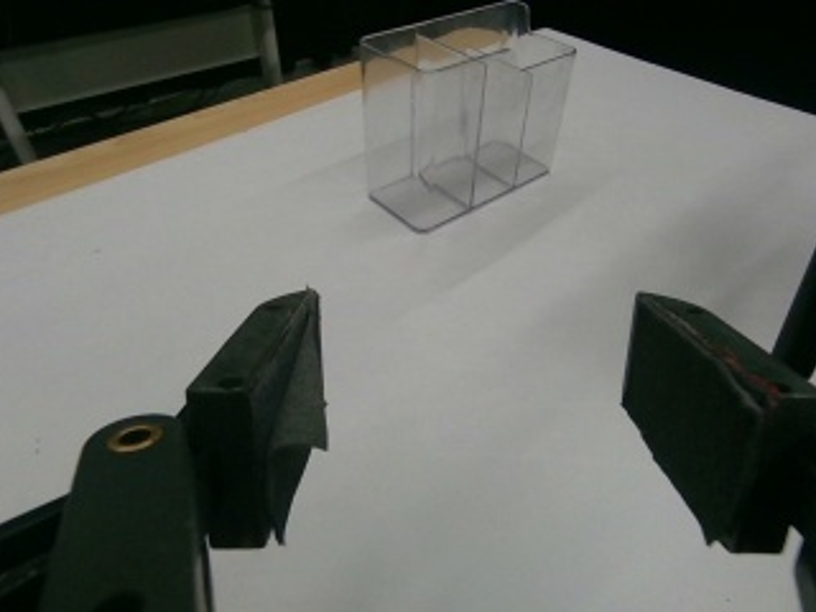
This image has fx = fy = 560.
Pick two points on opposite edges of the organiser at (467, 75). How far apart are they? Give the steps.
Actual size: about 13.1 cm
Opposite edges: (366, 140), (565, 92)
Apparent size = sqrt((565 - 366)^2 + (140 - 92)^2) = 205 px
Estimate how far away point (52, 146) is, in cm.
170.8
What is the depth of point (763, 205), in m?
0.384
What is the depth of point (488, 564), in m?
0.203
